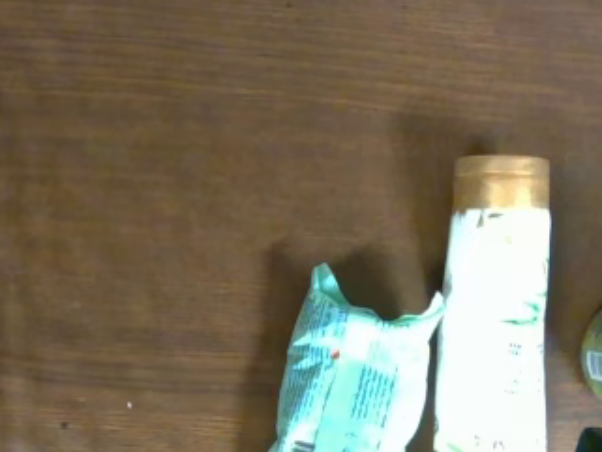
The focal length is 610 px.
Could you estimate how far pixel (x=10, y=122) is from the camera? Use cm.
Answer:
33.9
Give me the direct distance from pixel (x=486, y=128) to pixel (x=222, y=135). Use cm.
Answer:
15.4
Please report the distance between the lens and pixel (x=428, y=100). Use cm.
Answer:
36.1
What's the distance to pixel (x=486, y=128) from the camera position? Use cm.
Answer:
36.2
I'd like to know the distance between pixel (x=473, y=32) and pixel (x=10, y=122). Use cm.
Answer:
27.3
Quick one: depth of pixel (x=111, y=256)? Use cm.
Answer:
33.5
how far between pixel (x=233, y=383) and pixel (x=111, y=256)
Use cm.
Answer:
9.8
